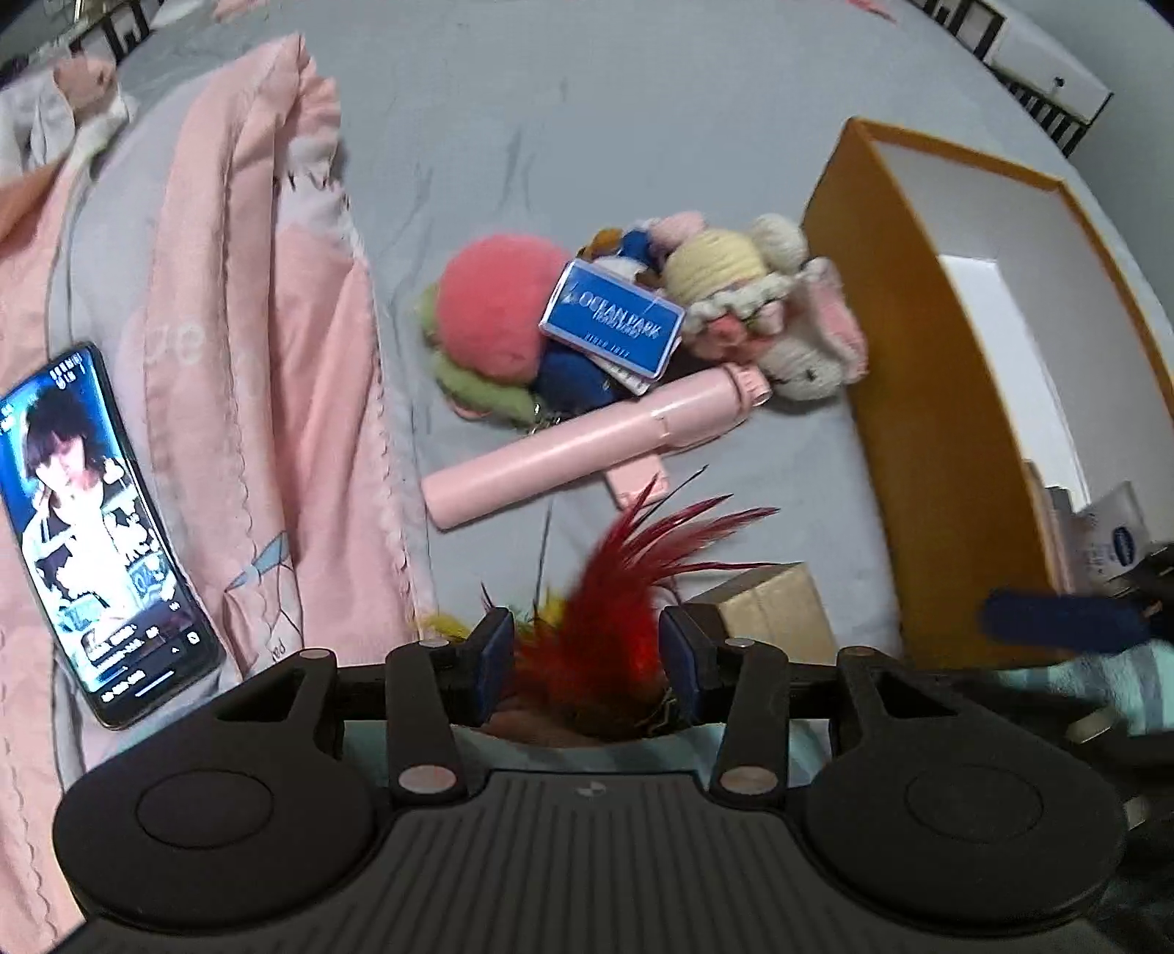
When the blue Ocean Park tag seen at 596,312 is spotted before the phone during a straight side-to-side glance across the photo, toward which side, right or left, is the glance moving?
left

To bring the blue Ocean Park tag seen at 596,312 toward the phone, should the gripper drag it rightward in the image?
no

